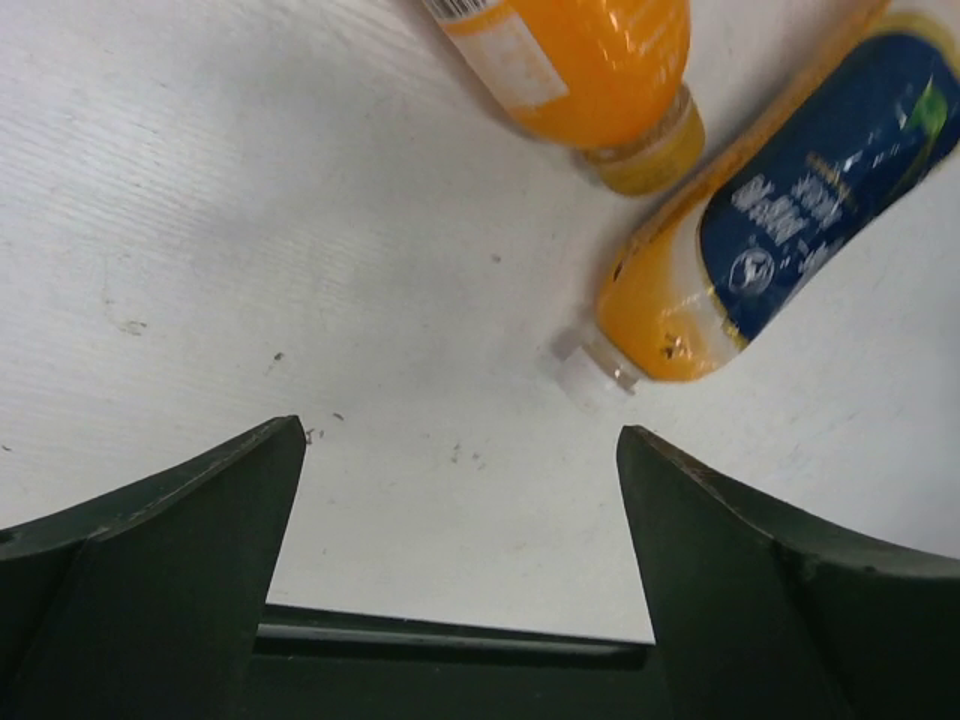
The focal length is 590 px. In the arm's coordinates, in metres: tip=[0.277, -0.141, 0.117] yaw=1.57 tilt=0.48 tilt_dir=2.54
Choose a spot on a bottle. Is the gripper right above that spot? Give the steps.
Bottle: pixel (864, 123)
Going straight down, the gripper lands at: (395, 291)
Error right in the image ~ 0.152 m
Error up in the image ~ 0.065 m
Image right, in the arm's axes = (cos(yaw), sin(yaw)) = (cos(1.57), sin(1.57)) = (0.001, 1.000)
Image up, in the arm's axes = (-sin(yaw), cos(yaw)) = (-1.000, 0.001)
Move = error right * image right + error up * image up = 0.152 * (0.001, 1.000) + 0.065 * (-1.000, 0.001) = (-0.065, 0.152) m
New position = tip + move = (0.277, -0.141) + (-0.065, 0.152) = (0.212, 0.011) m
Distance to move = sqrt((-0.065)**2 + 0.152**2) = 0.165 m
Lined up (within 0.02 m)? 0.165 >= 0.02, so no
